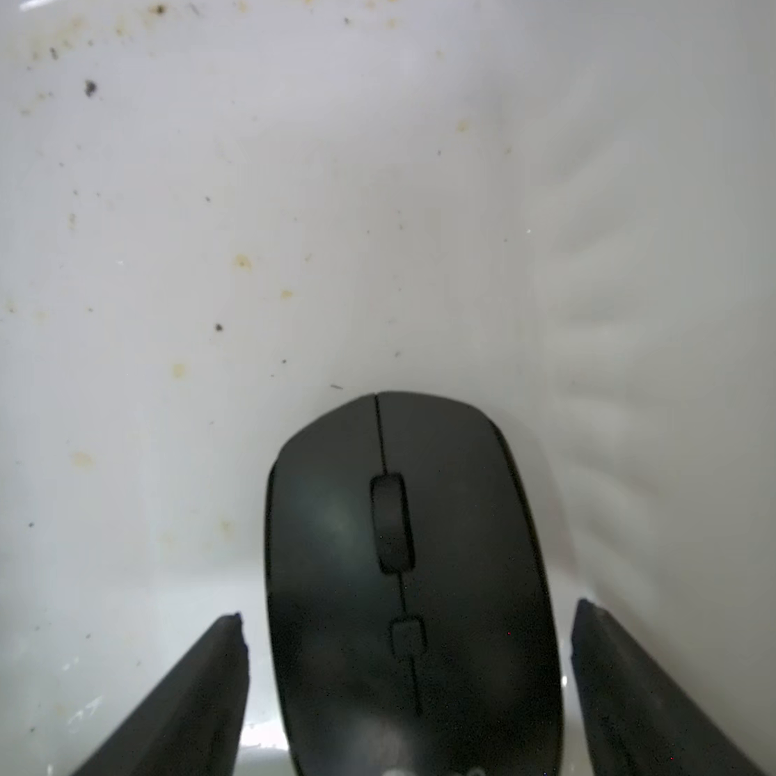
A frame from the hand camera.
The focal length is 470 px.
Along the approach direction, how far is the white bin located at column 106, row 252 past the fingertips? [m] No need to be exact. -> 0.05 m
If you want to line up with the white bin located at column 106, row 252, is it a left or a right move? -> left
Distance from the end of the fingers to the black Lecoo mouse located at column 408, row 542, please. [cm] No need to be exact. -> 2 cm
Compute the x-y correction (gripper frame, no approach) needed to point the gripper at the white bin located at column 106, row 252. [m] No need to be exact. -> 0.07 m to the left and 0.06 m up
